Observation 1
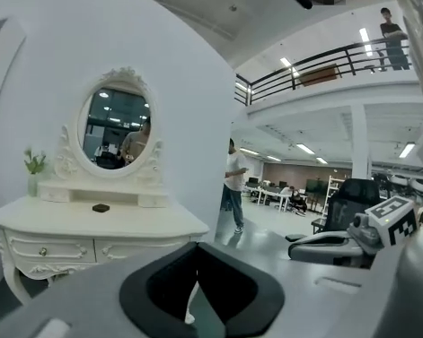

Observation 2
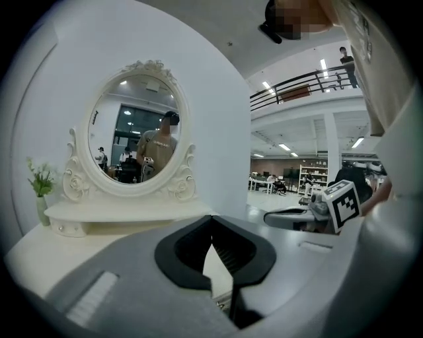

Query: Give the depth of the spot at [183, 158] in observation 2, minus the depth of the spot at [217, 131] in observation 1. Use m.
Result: -0.659 m
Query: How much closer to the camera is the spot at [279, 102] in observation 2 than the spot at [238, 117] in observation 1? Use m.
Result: 1.250 m
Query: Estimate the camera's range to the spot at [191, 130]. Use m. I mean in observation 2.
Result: 0.530 m
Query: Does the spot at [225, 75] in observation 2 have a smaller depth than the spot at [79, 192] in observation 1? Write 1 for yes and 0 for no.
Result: 0
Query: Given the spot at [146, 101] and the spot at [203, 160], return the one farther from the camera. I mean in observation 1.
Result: The spot at [203, 160]
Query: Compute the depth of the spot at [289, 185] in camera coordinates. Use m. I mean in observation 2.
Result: 5.100 m
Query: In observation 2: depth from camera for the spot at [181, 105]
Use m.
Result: 0.492 m
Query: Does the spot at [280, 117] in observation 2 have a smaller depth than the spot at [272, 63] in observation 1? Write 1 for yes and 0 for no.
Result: 1
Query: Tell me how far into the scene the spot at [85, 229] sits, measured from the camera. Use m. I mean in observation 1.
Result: 0.345 m
